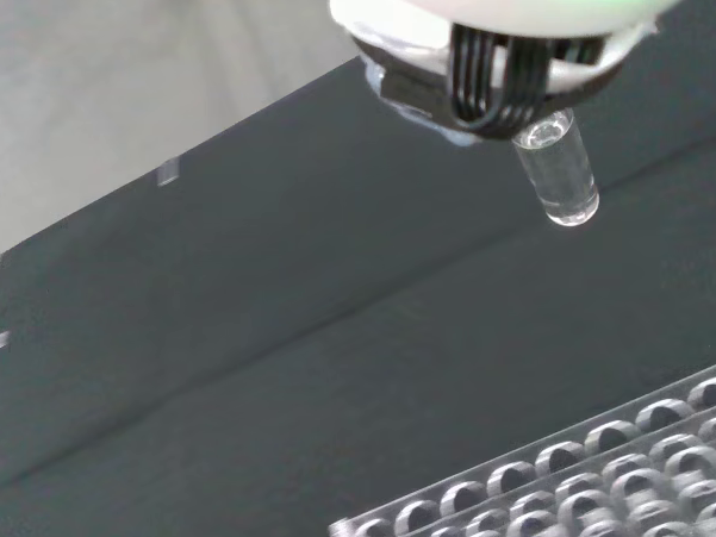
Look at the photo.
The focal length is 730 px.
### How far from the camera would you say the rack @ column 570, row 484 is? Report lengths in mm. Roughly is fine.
350

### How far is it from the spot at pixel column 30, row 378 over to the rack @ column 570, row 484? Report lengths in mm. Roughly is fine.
512

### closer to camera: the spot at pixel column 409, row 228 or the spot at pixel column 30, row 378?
spot at pixel column 409, row 228

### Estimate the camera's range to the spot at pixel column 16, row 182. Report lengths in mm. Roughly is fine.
1169

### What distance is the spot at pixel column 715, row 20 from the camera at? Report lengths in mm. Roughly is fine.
557

